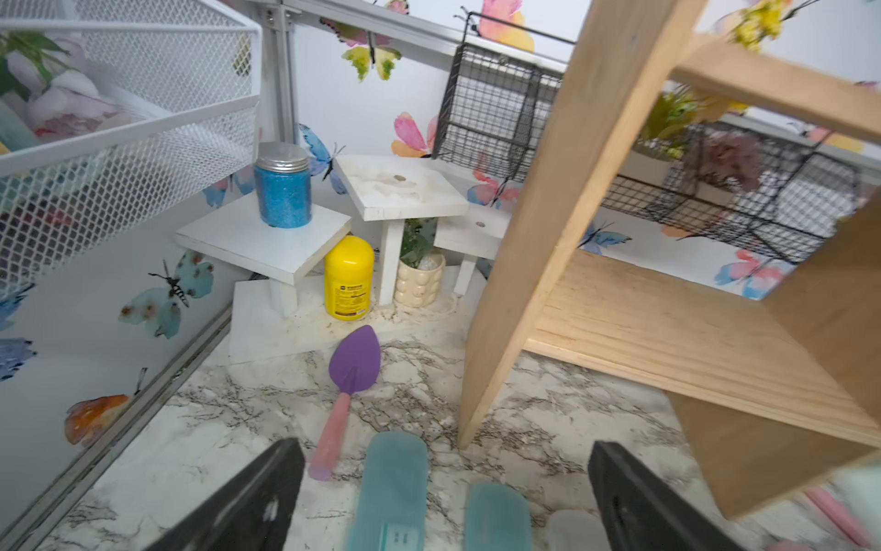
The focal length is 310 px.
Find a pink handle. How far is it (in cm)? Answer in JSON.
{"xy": [326, 456], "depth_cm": 34.4}
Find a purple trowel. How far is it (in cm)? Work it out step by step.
Location: (356, 357)
Endpoints: (317, 447), (372, 328)
Size in pixels = √((372 - 317)² + (447 - 328)²) = 131 px
Real size ≈ 17.6 cm
Distance from the camera = focal length · real size / size in pixels = 310 · 17.6 / 131 = 41.6 cm
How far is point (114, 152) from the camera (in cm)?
16.6
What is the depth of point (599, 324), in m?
0.32
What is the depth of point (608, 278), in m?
0.39
